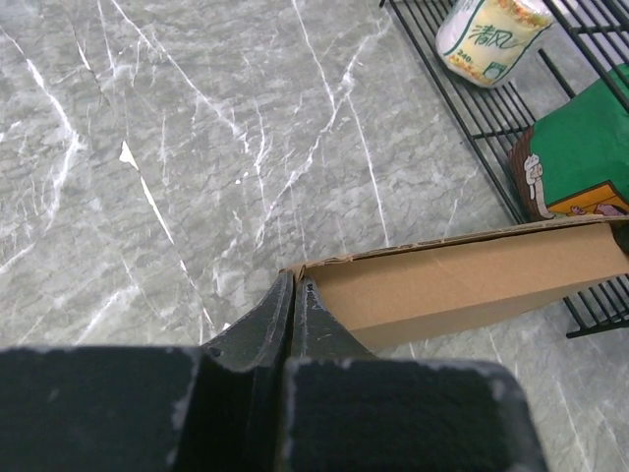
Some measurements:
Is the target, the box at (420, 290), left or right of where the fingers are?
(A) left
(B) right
(B)
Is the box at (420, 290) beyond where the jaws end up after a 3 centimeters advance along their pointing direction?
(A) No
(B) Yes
(A)
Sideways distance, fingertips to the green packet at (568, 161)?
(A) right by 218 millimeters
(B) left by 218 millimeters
(A)
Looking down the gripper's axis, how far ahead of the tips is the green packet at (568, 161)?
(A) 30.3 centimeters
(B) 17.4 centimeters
(B)
